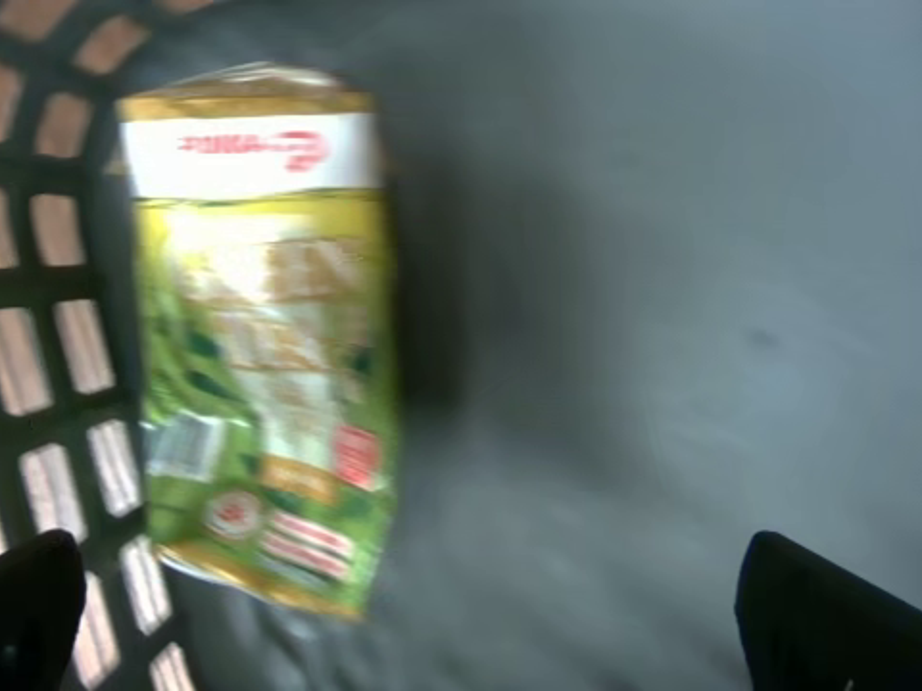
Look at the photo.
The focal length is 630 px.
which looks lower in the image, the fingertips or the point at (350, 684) In the image, the point at (350, 684) appears lower than the fingertips.
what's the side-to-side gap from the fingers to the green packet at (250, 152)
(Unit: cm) I'd say 3.2cm to the left.
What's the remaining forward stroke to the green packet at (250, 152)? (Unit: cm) Close to 7.1cm.
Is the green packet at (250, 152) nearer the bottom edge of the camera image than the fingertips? No.
